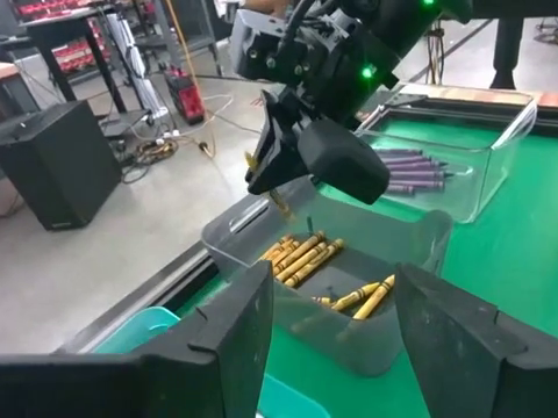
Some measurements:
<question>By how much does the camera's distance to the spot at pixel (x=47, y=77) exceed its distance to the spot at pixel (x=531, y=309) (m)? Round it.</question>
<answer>2.8 metres</answer>
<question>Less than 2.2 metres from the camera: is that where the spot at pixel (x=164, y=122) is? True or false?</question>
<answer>false</answer>
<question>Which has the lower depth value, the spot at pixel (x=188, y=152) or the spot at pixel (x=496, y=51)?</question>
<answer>the spot at pixel (x=496, y=51)</answer>
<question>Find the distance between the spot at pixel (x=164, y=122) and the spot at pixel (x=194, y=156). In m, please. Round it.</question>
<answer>0.8 metres</answer>
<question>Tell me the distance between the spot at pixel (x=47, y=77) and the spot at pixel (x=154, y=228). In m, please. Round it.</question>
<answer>1.9 metres</answer>
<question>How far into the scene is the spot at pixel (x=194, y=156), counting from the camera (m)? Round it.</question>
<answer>2.8 metres</answer>
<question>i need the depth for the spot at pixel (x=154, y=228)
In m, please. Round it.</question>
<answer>2.2 metres</answer>
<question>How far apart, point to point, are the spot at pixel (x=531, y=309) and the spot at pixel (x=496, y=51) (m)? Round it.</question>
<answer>2.7 metres</answer>
